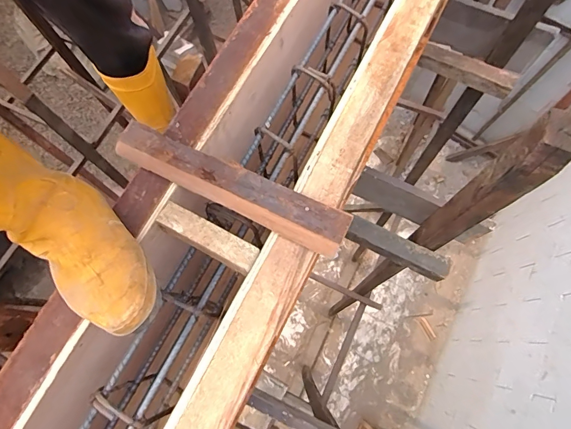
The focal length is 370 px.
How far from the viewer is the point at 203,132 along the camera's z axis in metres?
0.561

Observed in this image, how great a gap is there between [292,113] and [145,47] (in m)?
0.298

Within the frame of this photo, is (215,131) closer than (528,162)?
No

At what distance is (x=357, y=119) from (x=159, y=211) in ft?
1.064

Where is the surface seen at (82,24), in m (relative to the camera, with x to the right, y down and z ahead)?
(-0.292, -0.274, 0.531)

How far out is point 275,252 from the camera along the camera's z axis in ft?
1.664

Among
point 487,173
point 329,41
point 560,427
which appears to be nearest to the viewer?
point 487,173

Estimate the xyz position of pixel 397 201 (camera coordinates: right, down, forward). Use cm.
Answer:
(27.5, -3.1, 90.9)

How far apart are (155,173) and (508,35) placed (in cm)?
98.1

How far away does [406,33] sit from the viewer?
610mm

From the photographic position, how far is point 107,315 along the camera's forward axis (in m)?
0.426

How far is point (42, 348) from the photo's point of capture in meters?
0.470

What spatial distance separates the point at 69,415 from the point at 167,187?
0.354 meters

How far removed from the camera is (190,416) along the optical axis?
1.471ft

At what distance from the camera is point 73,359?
0.484 meters

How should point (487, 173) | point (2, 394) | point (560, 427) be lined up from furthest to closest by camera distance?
point (560, 427) → point (487, 173) → point (2, 394)

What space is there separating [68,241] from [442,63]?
1047mm

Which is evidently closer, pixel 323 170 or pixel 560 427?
pixel 323 170

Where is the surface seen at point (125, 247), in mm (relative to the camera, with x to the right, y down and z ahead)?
(-201, 41, 464)

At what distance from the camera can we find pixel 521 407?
1.924m

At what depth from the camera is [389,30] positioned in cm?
61.5

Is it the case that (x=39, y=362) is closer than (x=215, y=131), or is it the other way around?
(x=39, y=362)

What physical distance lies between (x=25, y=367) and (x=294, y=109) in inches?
24.38
